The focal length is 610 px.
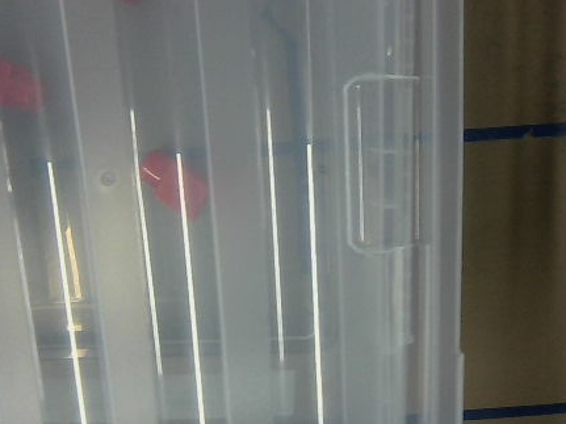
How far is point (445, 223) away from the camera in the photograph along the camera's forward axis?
0.984 ft

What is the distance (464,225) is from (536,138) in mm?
87

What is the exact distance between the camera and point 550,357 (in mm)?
491

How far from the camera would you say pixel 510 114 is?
0.454 meters

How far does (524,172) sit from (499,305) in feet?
0.363

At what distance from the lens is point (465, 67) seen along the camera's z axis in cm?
45.0

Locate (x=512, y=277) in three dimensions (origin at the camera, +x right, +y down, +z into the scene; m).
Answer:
(0.187, 0.053, 0.479)

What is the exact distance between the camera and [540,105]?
17.78 inches

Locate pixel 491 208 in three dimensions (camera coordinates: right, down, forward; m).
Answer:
(0.165, -0.003, 0.469)

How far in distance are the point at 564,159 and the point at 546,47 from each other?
0.086m

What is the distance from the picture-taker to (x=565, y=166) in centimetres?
46.0

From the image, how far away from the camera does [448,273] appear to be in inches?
11.88

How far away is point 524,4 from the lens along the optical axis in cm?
43.8

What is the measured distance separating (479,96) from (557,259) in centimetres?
14.7

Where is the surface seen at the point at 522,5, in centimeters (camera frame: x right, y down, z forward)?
(17.7, -15.3, 43.9)

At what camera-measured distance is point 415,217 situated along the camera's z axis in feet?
0.992

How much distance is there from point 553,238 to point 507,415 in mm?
160
